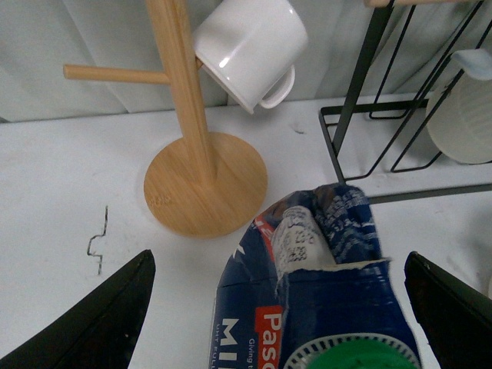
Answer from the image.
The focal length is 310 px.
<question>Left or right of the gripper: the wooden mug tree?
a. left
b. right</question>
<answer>a</answer>
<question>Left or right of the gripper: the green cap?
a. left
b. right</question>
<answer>b</answer>
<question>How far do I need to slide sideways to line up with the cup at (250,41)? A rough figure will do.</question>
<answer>left 6 mm</answer>
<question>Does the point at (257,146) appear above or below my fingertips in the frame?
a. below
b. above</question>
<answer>b</answer>
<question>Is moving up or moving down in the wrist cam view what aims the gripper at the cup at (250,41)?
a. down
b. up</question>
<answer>b</answer>
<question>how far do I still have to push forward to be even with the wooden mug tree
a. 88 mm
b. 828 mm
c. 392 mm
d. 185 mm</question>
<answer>d</answer>
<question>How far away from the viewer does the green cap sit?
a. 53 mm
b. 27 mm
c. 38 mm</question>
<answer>a</answer>
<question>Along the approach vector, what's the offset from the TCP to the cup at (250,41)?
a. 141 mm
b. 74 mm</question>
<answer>a</answer>
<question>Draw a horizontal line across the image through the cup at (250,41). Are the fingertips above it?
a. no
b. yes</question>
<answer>a</answer>
